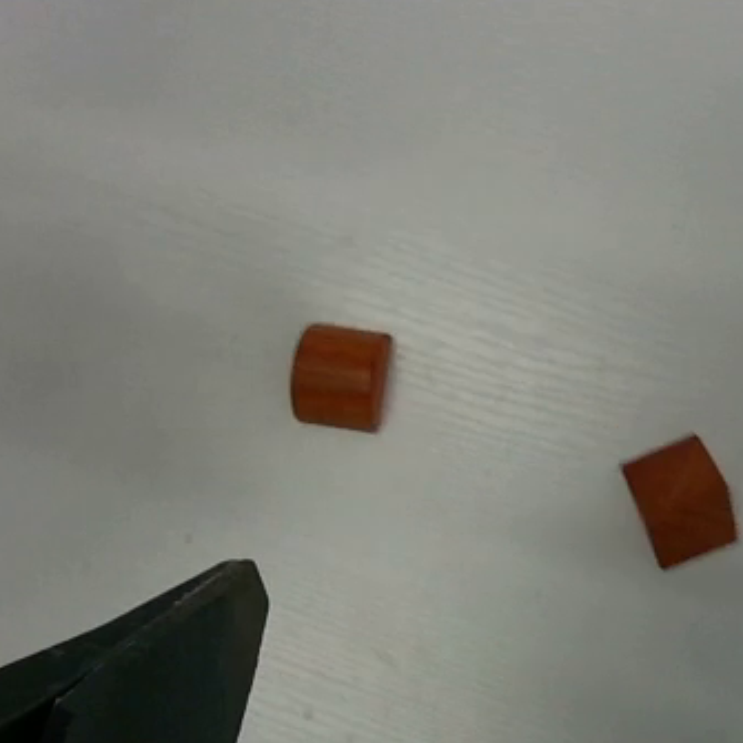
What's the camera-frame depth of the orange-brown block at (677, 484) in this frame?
29.1cm
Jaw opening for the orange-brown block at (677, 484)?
2.9cm
